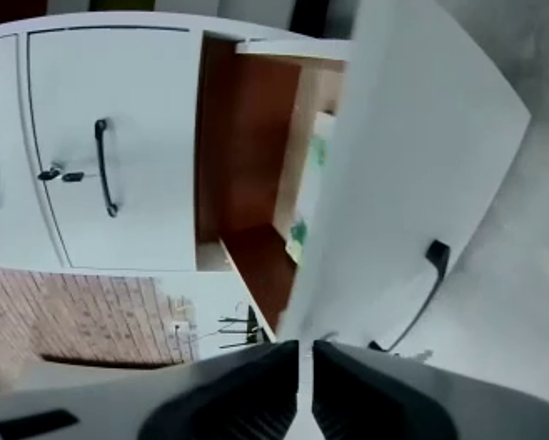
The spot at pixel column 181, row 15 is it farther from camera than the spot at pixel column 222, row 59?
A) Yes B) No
B
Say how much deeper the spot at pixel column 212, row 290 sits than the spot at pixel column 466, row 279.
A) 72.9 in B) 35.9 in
B
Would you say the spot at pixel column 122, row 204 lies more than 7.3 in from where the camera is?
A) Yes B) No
A
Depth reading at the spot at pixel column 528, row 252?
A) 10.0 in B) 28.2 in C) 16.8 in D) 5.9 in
D
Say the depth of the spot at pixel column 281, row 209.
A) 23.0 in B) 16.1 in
B
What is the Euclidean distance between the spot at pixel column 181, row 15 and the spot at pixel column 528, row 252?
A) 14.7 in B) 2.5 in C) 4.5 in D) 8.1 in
A
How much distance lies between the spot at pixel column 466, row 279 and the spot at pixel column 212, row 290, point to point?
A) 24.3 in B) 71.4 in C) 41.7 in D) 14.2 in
C
